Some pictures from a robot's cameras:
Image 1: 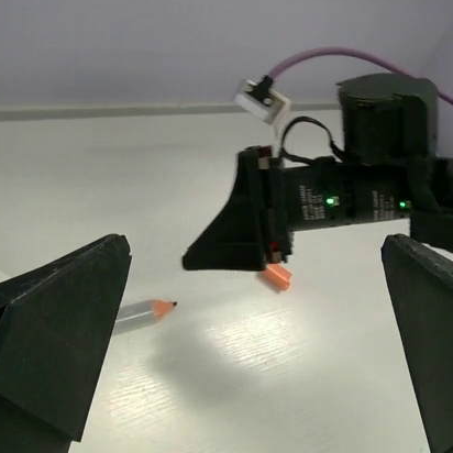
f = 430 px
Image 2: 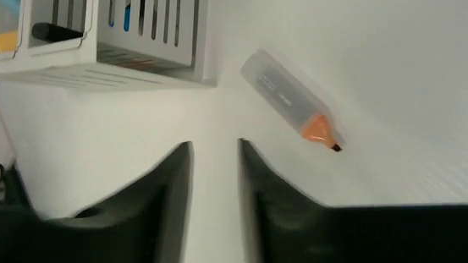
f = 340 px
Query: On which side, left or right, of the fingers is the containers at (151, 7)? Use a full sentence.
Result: Relative to my fingers, the containers at (151, 7) is on my left.
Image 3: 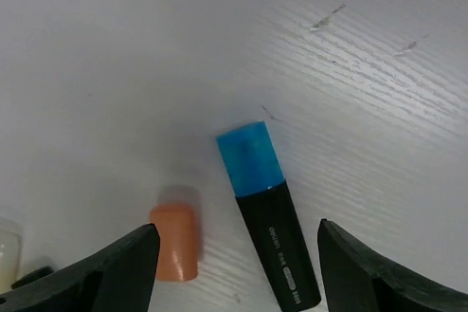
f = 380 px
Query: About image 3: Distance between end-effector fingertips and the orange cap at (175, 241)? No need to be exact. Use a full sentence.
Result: The distance separating the orange cap at (175, 241) from the fingertips is 6 centimetres.
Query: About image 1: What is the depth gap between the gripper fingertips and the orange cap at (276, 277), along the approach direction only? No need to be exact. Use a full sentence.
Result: Along the gripper's pointing direction, the orange cap at (276, 277) lies ahead of the fingertips by 18 centimetres.
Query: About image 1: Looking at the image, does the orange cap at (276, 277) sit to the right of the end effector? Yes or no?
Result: yes
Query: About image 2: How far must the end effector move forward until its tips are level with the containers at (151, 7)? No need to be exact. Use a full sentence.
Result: In the gripper's forward direction, the gap from the tips to the containers at (151, 7) measures 13 centimetres.
